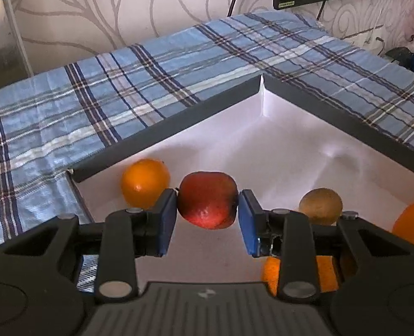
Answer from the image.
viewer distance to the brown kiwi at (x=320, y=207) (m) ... 0.176
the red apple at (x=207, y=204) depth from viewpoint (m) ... 0.146
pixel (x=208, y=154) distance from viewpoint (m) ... 0.238
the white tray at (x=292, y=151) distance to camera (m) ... 0.237
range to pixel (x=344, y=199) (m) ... 0.202
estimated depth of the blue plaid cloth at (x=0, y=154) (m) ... 0.262
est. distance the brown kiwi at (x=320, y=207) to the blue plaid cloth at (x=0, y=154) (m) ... 0.288
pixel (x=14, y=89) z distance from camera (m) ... 0.308
